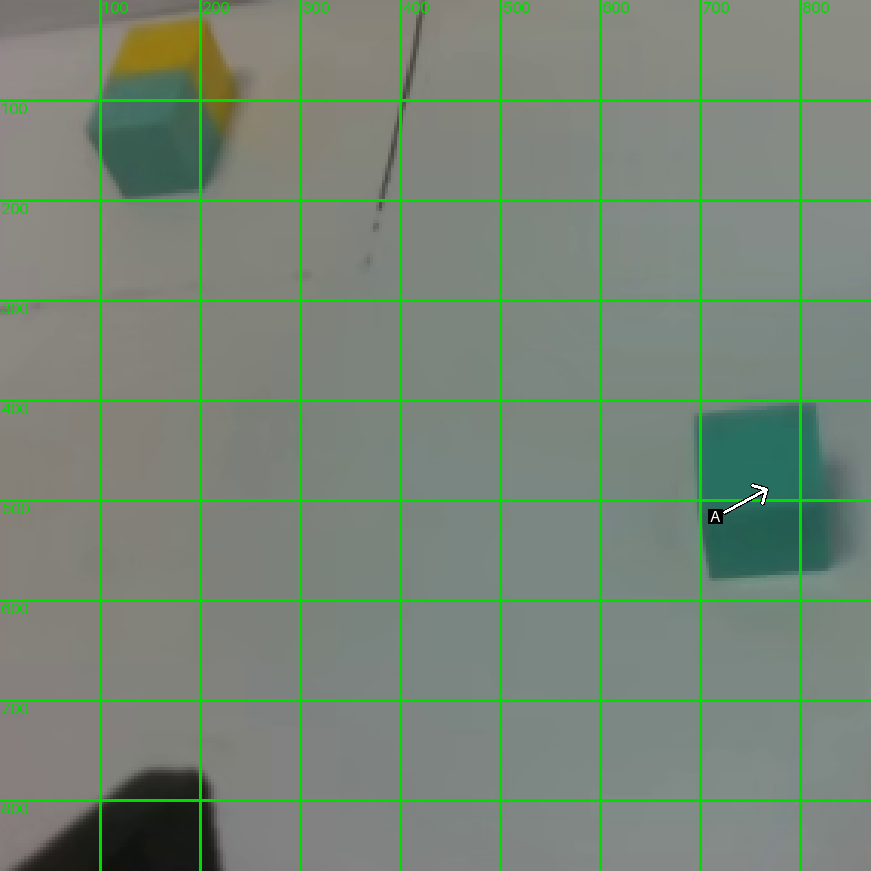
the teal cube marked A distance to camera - 39.1 cm.
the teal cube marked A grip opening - 4.1 cm.
